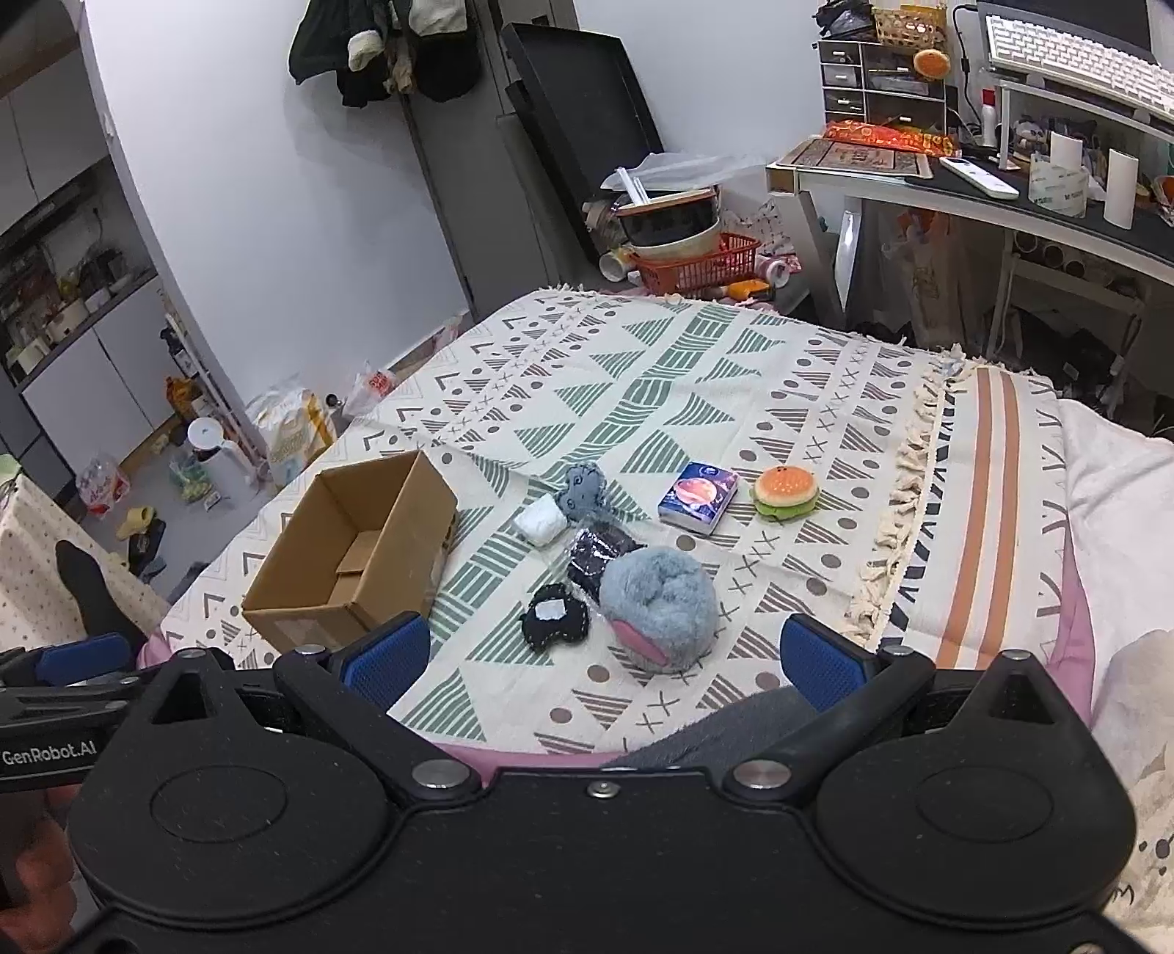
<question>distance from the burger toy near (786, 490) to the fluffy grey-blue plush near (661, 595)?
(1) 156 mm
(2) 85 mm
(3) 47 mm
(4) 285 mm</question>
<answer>1</answer>
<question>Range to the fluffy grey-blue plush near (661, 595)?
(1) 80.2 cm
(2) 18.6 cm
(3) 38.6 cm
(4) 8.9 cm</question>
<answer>3</answer>
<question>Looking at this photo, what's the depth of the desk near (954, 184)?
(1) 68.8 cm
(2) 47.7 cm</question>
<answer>2</answer>
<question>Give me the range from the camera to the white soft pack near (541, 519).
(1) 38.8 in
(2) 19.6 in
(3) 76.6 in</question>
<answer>2</answer>
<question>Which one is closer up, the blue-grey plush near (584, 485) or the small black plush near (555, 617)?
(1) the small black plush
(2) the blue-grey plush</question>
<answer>1</answer>
